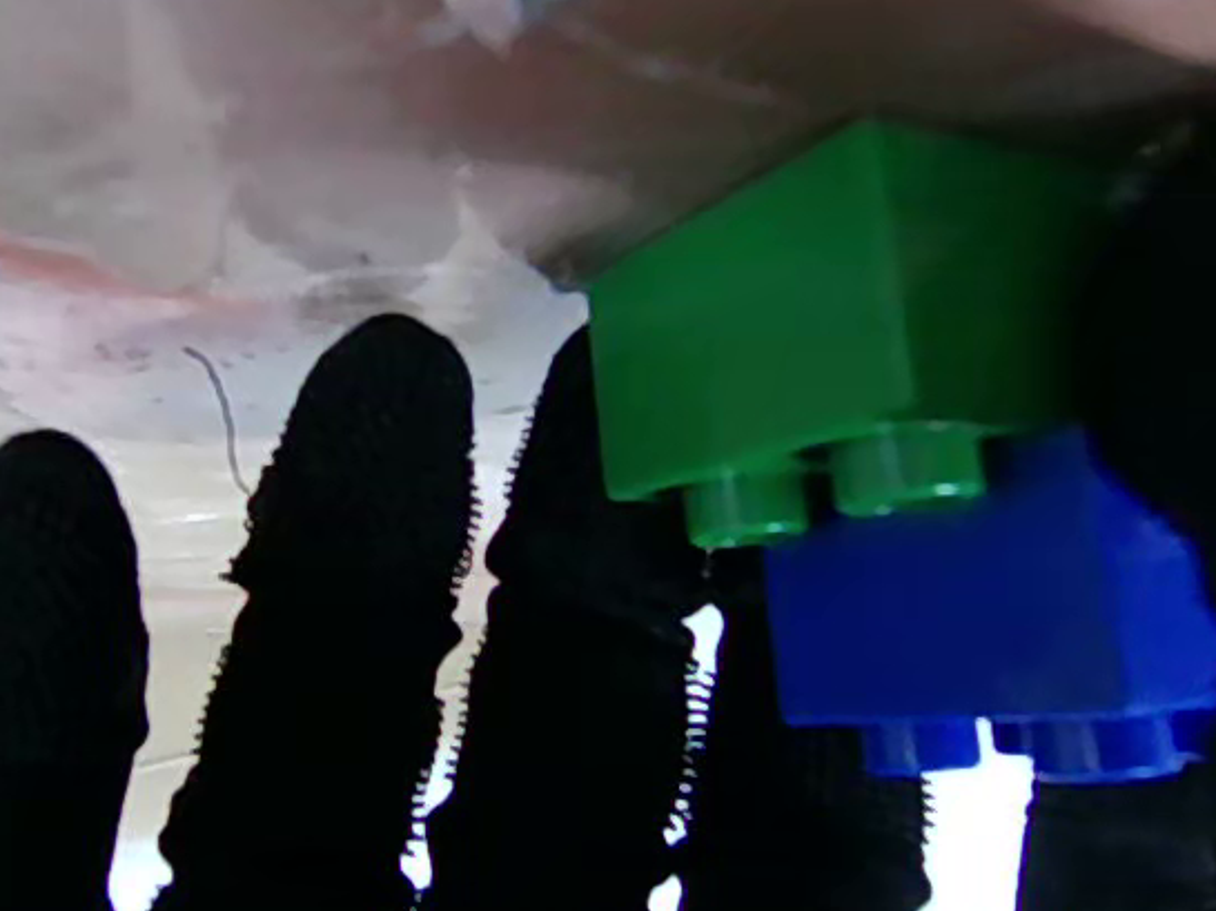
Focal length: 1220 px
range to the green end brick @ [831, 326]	7.7 centimeters
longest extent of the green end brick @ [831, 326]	3.3 centimeters
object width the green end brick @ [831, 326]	2.4 centimeters
